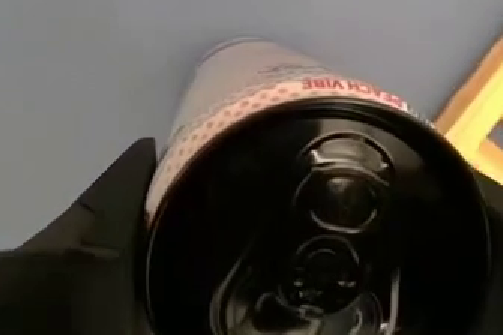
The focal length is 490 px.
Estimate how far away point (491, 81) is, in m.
0.240
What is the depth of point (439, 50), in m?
0.258
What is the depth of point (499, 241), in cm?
7.6
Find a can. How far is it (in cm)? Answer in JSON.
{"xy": [314, 259], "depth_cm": 7.5}
